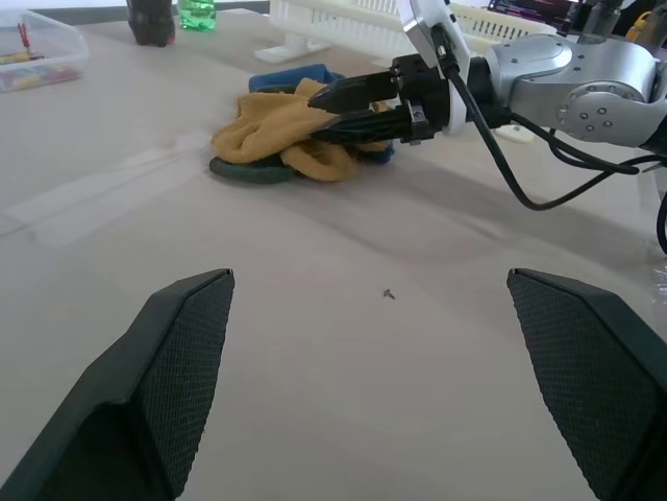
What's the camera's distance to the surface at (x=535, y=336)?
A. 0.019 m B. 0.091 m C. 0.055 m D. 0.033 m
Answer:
B
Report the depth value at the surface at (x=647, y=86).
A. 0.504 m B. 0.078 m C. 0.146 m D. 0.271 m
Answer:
D
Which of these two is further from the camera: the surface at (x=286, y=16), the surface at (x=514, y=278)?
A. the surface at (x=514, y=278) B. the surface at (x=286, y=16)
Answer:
B
